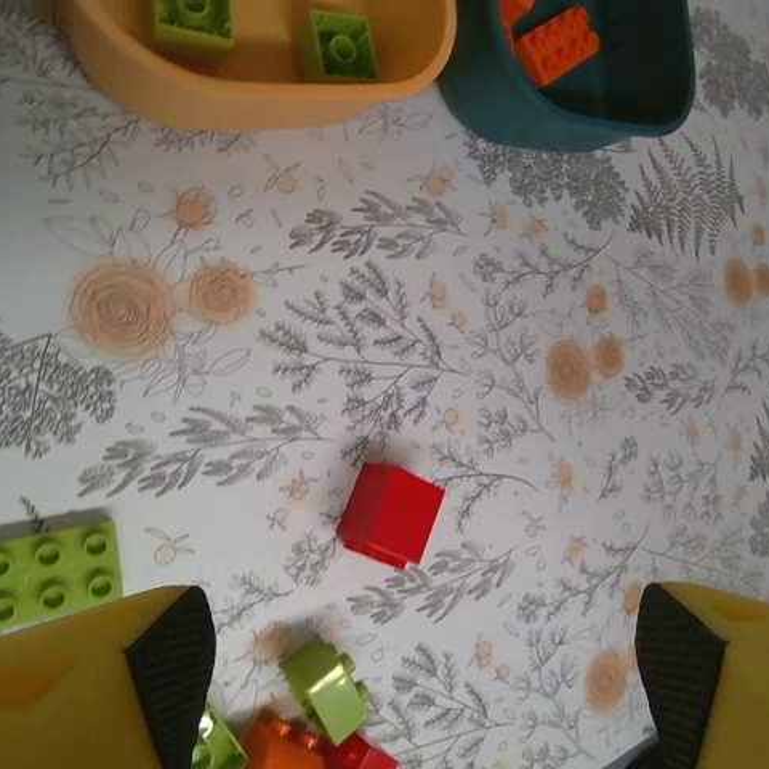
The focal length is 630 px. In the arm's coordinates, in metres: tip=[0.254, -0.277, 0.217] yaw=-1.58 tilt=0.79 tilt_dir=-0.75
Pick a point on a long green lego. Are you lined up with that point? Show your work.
Long green lego: pixel (334, 40)
Where the gripper would land if lowered vertically: (151, 512)
Offset right in the image ~ 0.068 m
Offset up in the image ~ 0.218 m
Image right, in the arm's axes = (cos(yaw), sin(yaw)) = (cos(-1.58), sin(-1.58)) = (-0.009, -1.000)
Image up, in the arm's axes = (-sin(yaw), cos(yaw)) = (1.000, -0.009)
Move = offset right * image right + offset up * image up = 0.068 * (-0.009, -1.000) + 0.218 * (1.000, -0.009) = (0.217, -0.070) m
New position = tip + move = (0.254, -0.277) + (0.217, -0.070) = (0.471, -0.347) m
Length of the move = sqrt(0.217**2 + (-0.070)**2) = 0.228 m
Lined up (within 0.02 m)? 0.228 >= 0.02, so no
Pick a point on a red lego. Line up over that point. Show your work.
Red lego: pixel (391, 511)
Where the gripper would land if lowered vertically: (151, 512)
Offset right in the image ~ 0.098 m
Offset up in the image ~ -0.003 m
Image right, in the arm's axes = (cos(yaw), sin(yaw)) = (cos(-1.58), sin(-1.58)) = (-0.009, -1.000)
Image up, in the arm's axes = (-sin(yaw), cos(yaw)) = (1.000, -0.009)
Move = offset right * image right + offset up * image up = 0.098 * (-0.009, -1.000) + (-0.003) * (1.000, -0.009) = (-0.004, -0.098) m
New position = tip + move = (0.254, -0.277) + (-0.004, -0.098) = (0.250, -0.375) m
Length of the move = sqrt((-0.004)**2 + (-0.098)**2) = 0.098 m
Lined up already (within 0.02 m)? 0.098 >= 0.02, so no
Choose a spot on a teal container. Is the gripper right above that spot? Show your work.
Teal container: pixel (633, 88)
Where the gripper would land if lowered vertically: (151, 512)
Offset right in the image ~ 0.281 m
Offset up in the image ~ 0.259 m
Image right, in the arm's axes = (cos(yaw), sin(yaw)) = (cos(-1.58), sin(-1.58)) = (-0.009, -1.000)
Image up, in the arm's axes = (-sin(yaw), cos(yaw)) = (1.000, -0.009)
Move = offset right * image right + offset up * image up = 0.281 * (-0.009, -1.000) + 0.259 * (1.000, -0.009) = (0.256, -0.283) m
New position = tip + move = (0.254, -0.277) + (0.256, -0.283) = (0.510, -0.560) m
Length of the move = sqrt(0.256**2 + (-0.283)**2) = 0.382 m
Lined up (within 0.02 m)? 0.382 >= 0.02, so no
